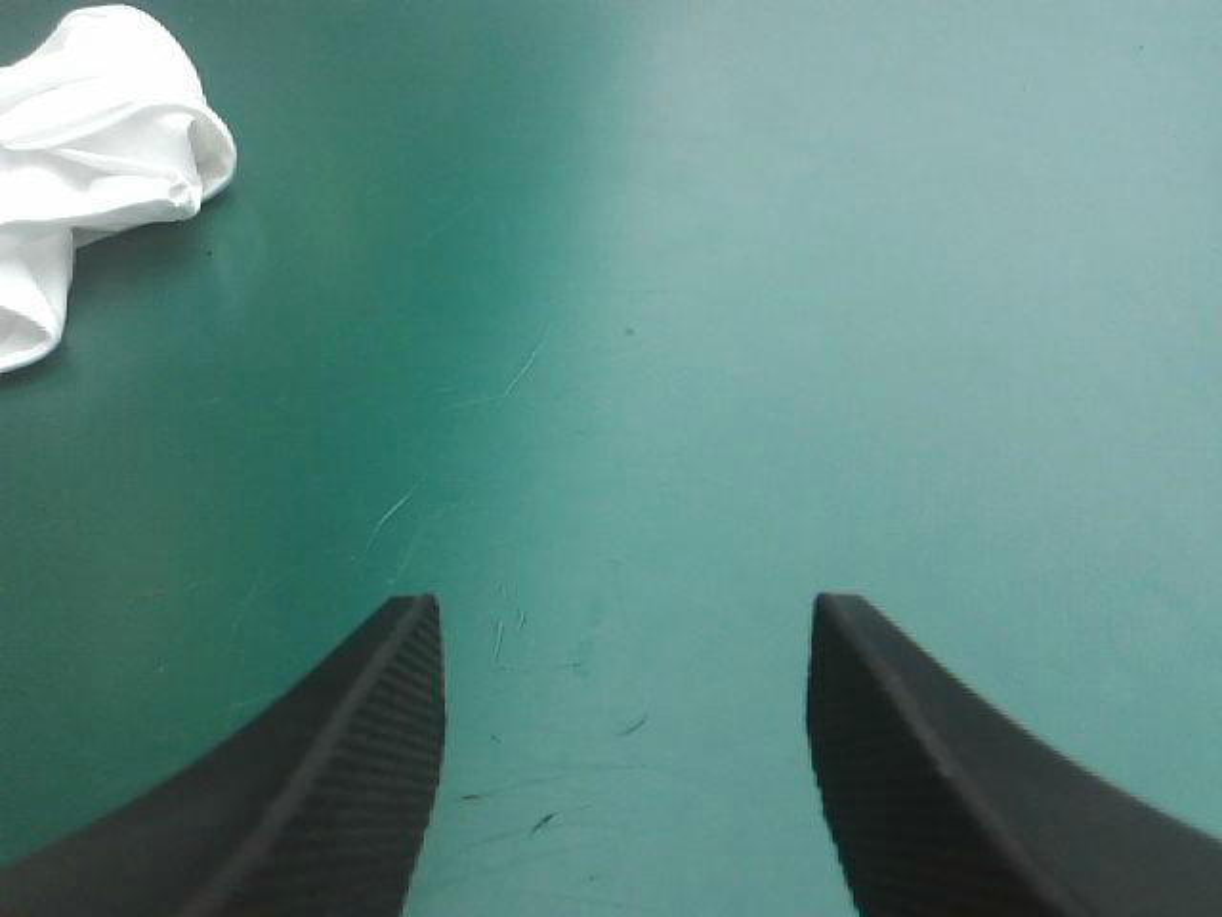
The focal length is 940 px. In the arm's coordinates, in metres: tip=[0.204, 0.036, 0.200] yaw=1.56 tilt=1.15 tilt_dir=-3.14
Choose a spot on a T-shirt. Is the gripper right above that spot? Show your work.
T-shirt: at (96, 144)
Going straight down, the gripper lands: below the picture
Error right in the picture ≈ -0.209 m
Error up in the picture ≈ 0.276 m
Picture right, in the arm's axes = (cos(yaw), sin(yaw)) = (cos(1.56), sin(1.56)) = (0.011, 1.000)
Picture up, in the arm's axes = (-sin(yaw), cos(yaw)) = (-1.000, 0.011)
Move = error right × picture right + error up × picture up = -0.209 × (0.011, 1.000) + 0.276 × (-1.000, 0.011) = (-0.278, -0.206) m
Target = tip + move = (0.204, 0.036) + (-0.278, -0.206) = (-0.074, -0.170) m
Distance to move = √((-0.278)² + (-0.206)²) = 0.346 m
Lined up (within 0.02 m)? 0.346 ≥ 0.02, so no
